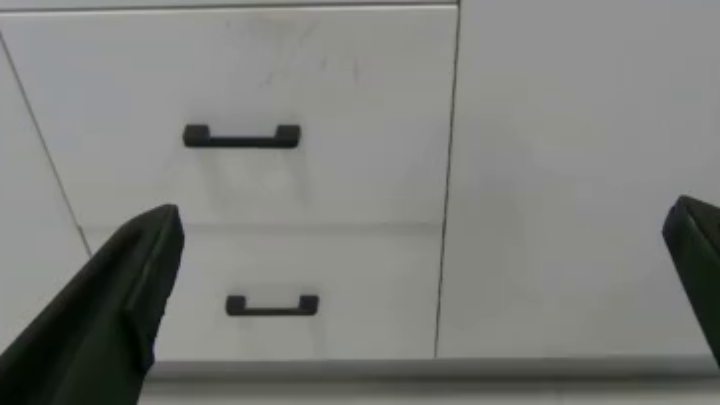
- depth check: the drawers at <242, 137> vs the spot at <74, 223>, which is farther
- The spot at <74, 223>
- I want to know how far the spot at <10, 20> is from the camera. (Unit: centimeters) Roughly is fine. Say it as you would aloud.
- Fifty-five centimetres
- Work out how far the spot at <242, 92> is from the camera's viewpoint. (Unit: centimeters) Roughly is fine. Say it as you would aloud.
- Fifty-seven centimetres
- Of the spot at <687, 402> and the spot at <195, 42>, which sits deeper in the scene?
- The spot at <687, 402>
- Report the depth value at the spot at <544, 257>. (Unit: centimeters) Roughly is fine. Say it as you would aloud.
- Sixty-seven centimetres
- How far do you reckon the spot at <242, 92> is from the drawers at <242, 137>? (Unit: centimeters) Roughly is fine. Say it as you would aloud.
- Four centimetres
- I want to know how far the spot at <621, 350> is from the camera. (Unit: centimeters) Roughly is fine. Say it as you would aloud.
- Seventy-five centimetres
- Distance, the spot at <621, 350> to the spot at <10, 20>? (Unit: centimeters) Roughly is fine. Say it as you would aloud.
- Seventy centimetres
